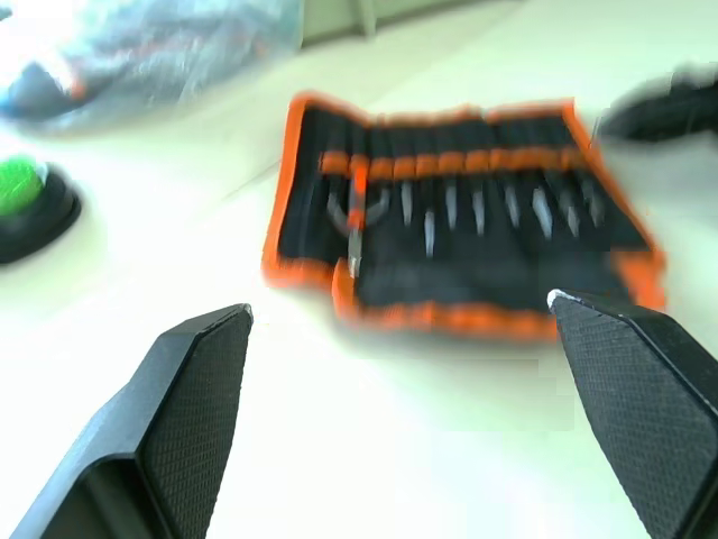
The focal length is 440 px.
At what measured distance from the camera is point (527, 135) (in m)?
0.269

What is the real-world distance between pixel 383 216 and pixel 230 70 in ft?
0.686

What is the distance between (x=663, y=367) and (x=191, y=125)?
0.317 meters

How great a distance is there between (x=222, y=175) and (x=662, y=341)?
251 millimetres

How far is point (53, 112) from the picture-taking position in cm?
30.7

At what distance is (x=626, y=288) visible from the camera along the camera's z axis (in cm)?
18.8

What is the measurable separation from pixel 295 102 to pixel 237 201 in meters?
0.091

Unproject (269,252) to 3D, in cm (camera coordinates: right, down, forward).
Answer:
(-4.4, -0.8, 21.8)

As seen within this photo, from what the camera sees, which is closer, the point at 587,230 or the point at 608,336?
the point at 608,336

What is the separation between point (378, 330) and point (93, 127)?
266 mm

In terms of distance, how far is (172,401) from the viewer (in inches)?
2.42

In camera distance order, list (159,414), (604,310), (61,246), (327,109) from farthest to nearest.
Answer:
1. (327,109)
2. (61,246)
3. (604,310)
4. (159,414)

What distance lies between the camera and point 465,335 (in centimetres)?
19.2

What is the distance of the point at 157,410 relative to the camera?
0.194ft

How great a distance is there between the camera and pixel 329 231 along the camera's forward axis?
226mm

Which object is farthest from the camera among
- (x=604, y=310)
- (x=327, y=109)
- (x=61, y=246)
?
(x=327, y=109)

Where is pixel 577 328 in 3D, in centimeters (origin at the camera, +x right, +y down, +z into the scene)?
(4.3, 1.2, 8.8)

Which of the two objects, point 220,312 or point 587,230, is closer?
point 220,312

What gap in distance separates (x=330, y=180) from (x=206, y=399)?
0.627 ft

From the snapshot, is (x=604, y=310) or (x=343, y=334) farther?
(x=343, y=334)

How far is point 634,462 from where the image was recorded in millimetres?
71

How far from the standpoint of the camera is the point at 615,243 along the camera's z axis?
8.26 inches

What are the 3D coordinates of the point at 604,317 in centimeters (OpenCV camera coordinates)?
(4.3, 0.9, 7.8)
